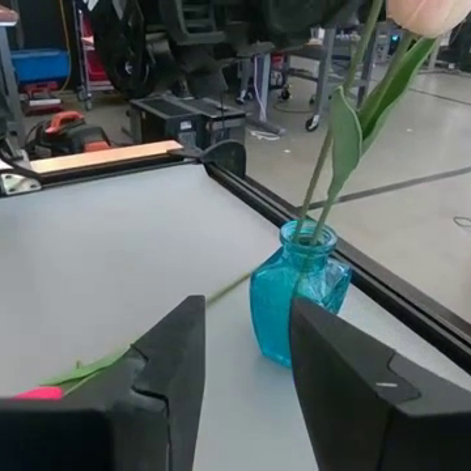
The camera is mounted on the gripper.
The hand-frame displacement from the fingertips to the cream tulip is 7.4 cm right, 7.9 cm up and 9.1 cm forward.
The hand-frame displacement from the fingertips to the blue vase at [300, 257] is 5.9 cm right, 7.5 cm down and 20.8 cm forward.
